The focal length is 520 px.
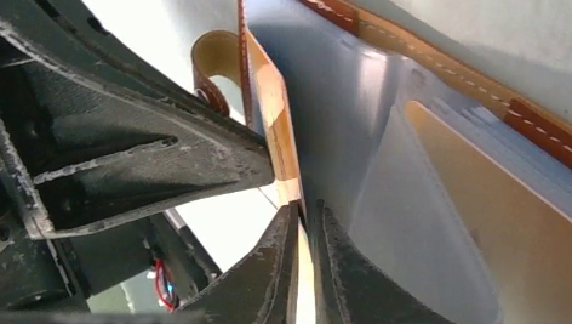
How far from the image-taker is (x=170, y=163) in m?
0.19

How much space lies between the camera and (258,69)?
0.16 meters

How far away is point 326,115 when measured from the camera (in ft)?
0.49

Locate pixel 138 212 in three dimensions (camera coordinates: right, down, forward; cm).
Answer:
(-5.2, 1.8, 18.9)

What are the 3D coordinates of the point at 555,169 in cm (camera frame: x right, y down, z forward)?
(5.1, 0.1, 9.5)

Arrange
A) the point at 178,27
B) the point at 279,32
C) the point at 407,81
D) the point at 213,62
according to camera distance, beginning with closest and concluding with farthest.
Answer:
the point at 407,81 < the point at 279,32 < the point at 213,62 < the point at 178,27

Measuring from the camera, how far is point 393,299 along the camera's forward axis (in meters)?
0.08

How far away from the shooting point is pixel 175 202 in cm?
18.9

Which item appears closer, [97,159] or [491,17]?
[491,17]

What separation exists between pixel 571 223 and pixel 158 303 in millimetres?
411

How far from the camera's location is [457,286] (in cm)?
12.3

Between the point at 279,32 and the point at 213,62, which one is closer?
the point at 279,32

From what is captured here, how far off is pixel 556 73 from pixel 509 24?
0.01m

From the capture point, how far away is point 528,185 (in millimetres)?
97

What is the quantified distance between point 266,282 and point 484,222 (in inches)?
1.99

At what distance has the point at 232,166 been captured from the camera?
0.608 feet

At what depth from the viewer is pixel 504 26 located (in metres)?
0.10

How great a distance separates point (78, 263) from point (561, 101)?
0.39 m

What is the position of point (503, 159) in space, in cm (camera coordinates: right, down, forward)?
(4.3, 0.0, 10.1)

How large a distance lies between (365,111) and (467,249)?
0.04 metres

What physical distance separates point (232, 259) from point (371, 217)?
179 millimetres

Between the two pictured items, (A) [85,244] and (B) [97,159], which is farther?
(A) [85,244]

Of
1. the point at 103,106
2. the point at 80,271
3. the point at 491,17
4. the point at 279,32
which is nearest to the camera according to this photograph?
the point at 491,17
